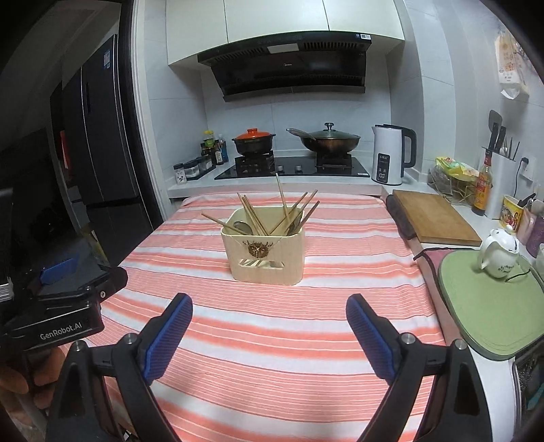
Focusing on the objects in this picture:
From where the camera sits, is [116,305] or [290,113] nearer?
[116,305]

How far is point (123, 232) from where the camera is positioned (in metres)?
1.197

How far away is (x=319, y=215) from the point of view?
2.247 feet

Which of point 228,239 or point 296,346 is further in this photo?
point 228,239

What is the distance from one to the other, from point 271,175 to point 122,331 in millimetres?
855

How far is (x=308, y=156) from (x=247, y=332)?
1189 millimetres

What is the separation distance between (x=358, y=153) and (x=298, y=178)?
63.7cm

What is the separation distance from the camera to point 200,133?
4.089 feet

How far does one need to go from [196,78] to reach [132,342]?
5.180 feet

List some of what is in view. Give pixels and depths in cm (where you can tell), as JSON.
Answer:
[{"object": "orange lid", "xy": [250, 135], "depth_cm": 104.3}, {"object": "white kettle", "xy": [391, 158], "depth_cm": 68.0}, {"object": "wok", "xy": [328, 141], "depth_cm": 88.0}, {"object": "wooden board", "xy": [432, 218], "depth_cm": 45.1}, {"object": "small white teapot", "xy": [502, 252]}, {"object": "green mat", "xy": [490, 306]}]

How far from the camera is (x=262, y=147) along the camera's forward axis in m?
1.064

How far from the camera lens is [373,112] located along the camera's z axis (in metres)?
1.041

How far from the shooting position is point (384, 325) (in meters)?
0.083

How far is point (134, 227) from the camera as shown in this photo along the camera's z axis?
112.8 centimetres

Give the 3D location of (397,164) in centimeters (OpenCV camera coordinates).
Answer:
(51.7, -28.1, 68.5)

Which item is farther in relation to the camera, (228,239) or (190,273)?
(190,273)

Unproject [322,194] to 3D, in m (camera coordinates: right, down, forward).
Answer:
(0.216, -0.161, 0.810)

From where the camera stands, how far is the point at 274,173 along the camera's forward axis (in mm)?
986
